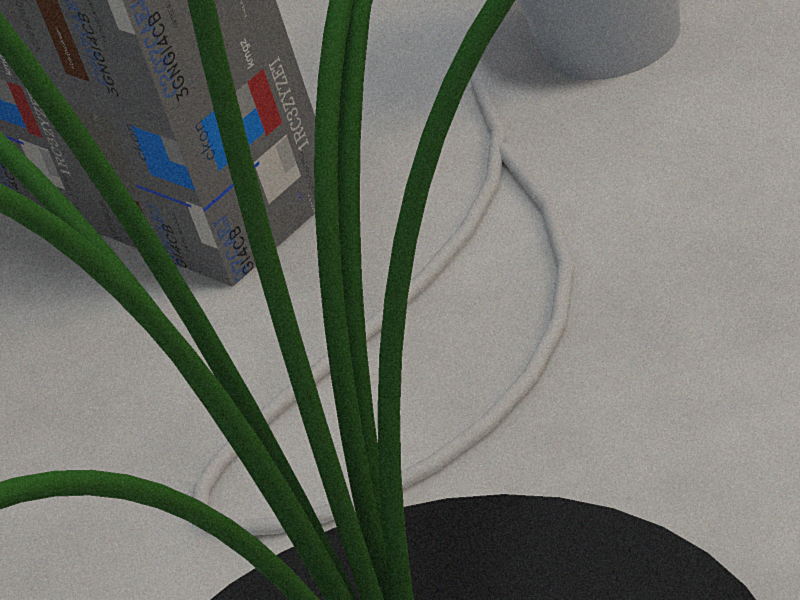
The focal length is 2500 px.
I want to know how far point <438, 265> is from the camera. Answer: 81.8 cm
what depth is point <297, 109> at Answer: 84.1 cm
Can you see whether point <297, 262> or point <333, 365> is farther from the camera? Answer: Point <297, 262>
